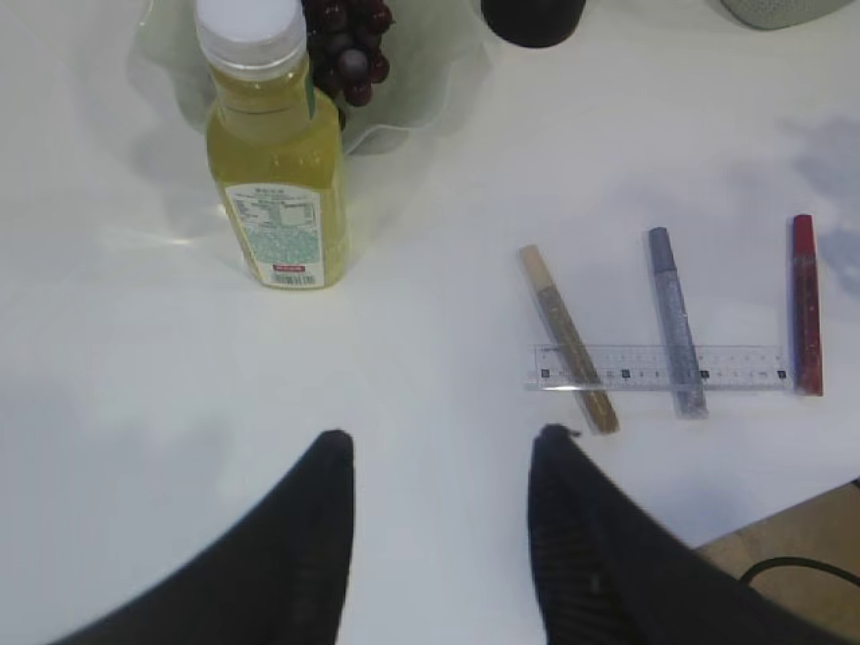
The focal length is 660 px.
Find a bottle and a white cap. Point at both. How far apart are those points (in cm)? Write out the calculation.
Bottle: at (273, 131), depth ≈ 28.5 cm
White cap: at (251, 39), depth ≈ 24.1 cm
Offset in the image plane ≈ 2.2 cm
Depth offset = 28.5 − 24.1 = 4.4 cm
Straight-line distance = √(offset in the image plane² + depth offset²) = √(2.2² + 4.4²) = 4.9 cm
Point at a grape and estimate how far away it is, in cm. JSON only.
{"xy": [356, 94], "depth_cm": 42.6}
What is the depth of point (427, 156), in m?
0.47
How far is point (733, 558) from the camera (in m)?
0.40
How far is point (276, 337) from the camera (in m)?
0.41
